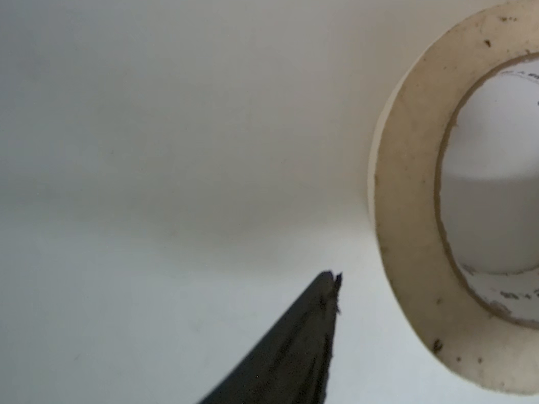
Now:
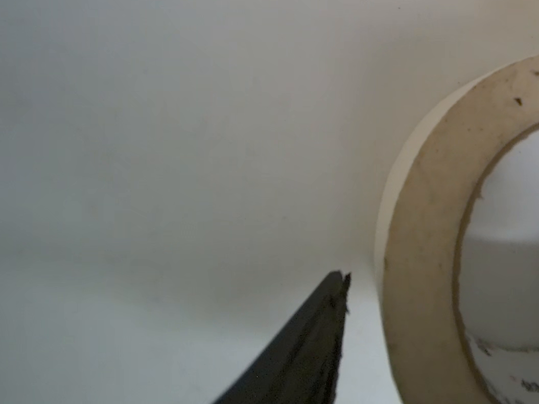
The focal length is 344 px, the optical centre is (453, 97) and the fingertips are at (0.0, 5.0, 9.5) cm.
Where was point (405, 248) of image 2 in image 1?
[393, 169]
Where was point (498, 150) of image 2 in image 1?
[471, 85]
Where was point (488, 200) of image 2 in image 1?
[464, 129]
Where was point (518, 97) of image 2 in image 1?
[487, 39]
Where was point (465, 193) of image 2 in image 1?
[443, 121]
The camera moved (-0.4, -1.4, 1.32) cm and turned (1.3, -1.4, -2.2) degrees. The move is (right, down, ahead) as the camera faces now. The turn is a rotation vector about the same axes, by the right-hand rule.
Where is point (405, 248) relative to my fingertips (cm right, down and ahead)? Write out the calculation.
Match in image 1: (393, 169)
Lens distortion: small
Corrected for the turn = (393, 169) rotated by (-1.3, 1.4, 2.2) degrees = (398, 175)
Shift in y = 175 - 248 = -73 px
Pixels from centre = 175 - 97 = 78 px
Depth = (focal length × move down - pixels from centre × move ahead) / shift = (344 × (-1.4) - 78 × 1.32) / (-73) = (-481.6 - 102.96) / (-73) = -584.56 / (-73) = 8.0 cm
Right of the camera ≈ -1.1 cm
Down from the camera ≈ 3.3 cm
Offset = (right, down, depth) - fingertips = (-1.1, 3.3, 8.0) - (0.0, 5.0, 9.5) = (-1.1, -1.7, -1.5) cm
Between the fingers? no
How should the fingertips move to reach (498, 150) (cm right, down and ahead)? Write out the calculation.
Match in image 1: (471, 85)
Lens distortion: small
Corrected for the turn = (471, 85) rotated by (-1.3, 1.4, 2.2) degrees = (480, 94)
Shift in y = 94 - 150 = -56 px
Pixels from centre = 94 - 97 = -3 px
Depth = (focal length × move down - pixels from centre × move ahead) / shift = (344 × (-1.4) - (-3) × 1.32) / (-56) = (-481.6 - (-3.96)) / (-56) = -477.64 / (-56) = 8.5 cm
Right of the camera = (x - centre x) × depth / focal length = (498 - 453) × 8.5 / 344 = 1.1 cm
Down from the camera = (y - centre y) × depth / focal length = (150 - 97) × 8.5 / 344 = 1.3 cm
Offset = (right, down, depth) - fingertips = (1.1, 1.3, 8.5) - (0.0, 5.0, 9.5) = (1.1, -3.7, -1.0) cm
Between the fingers? no
